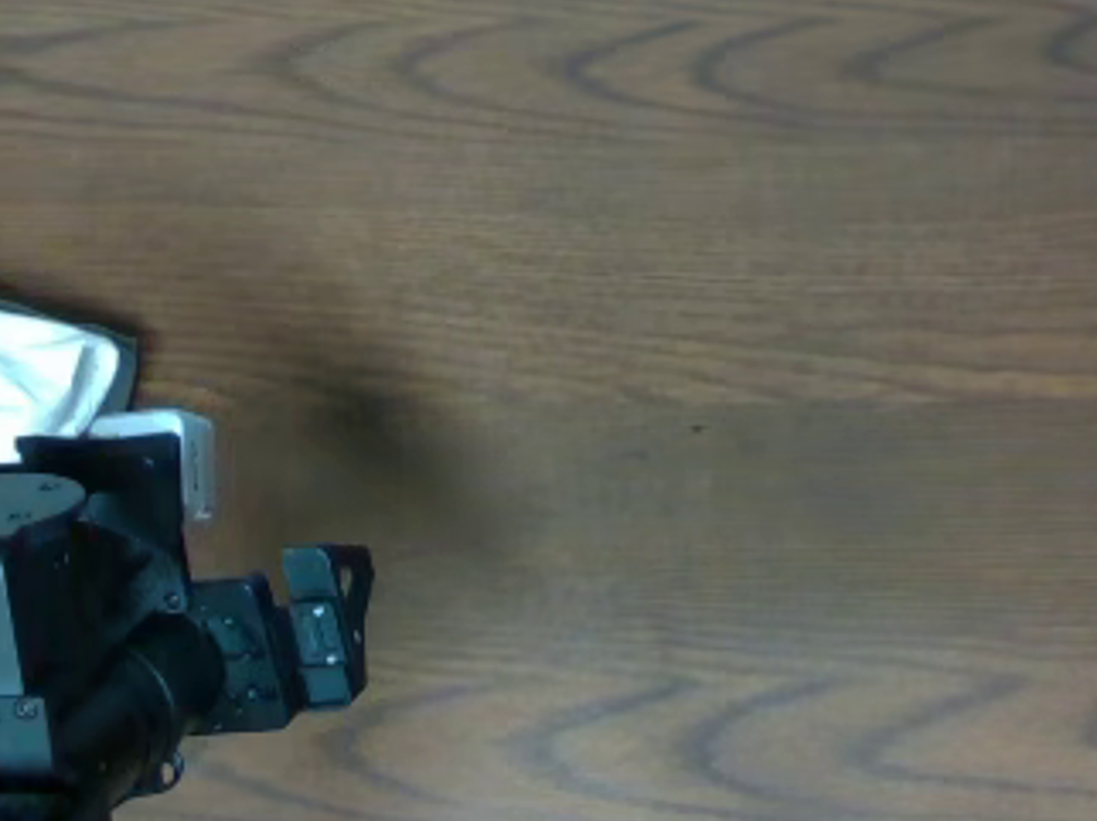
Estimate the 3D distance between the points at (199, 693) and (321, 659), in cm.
5.1
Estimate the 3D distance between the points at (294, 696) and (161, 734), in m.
0.06
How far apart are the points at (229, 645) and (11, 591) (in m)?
0.13
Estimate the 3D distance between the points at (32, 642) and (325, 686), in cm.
14.9
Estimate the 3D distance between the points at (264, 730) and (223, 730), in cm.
1.8
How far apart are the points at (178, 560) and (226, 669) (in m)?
0.12
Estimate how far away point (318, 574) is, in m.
0.61
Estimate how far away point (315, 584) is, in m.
0.61
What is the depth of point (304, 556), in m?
0.61
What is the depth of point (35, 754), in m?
0.49
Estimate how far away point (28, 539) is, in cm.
48.9
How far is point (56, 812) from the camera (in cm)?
47.3
